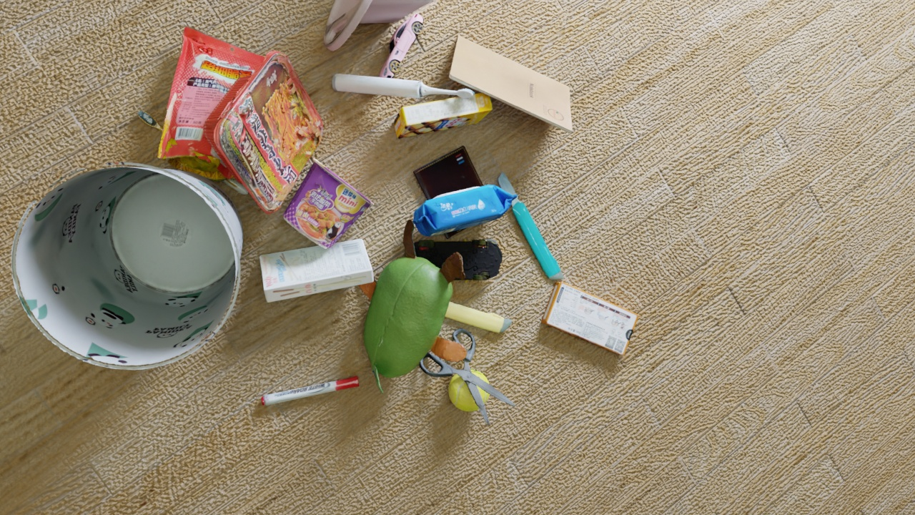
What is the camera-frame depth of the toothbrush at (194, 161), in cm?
96.4
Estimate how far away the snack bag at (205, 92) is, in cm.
94.7
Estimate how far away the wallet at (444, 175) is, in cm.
105.6
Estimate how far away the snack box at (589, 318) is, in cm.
109.9
